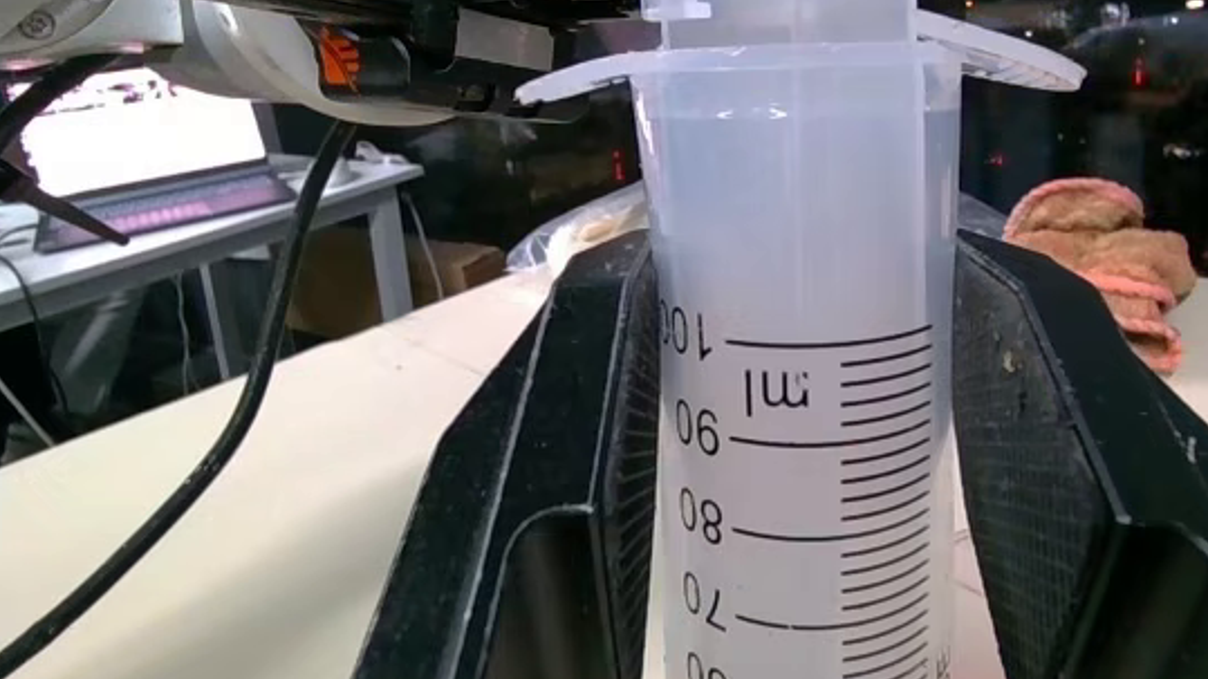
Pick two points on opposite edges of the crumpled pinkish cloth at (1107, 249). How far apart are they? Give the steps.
Real size ~ 11.2 cm
Edge pixels: (1036, 188), (1175, 308)
Size in pixels = sqrt((1175 - 1036)**2 + (308 - 188)**2) = 184 px
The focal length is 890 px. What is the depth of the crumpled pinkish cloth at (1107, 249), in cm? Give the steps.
Distance = focal length * real size / size in pixels = 890 * 11.2 / 184 = 54.2 cm
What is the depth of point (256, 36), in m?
0.162
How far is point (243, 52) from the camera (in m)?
0.171
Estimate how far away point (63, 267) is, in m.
1.157
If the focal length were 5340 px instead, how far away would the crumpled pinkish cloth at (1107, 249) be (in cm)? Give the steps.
Distance = focal length * real size / size in pixels = 5340 * 11.2 / 184 = 325.0 cm
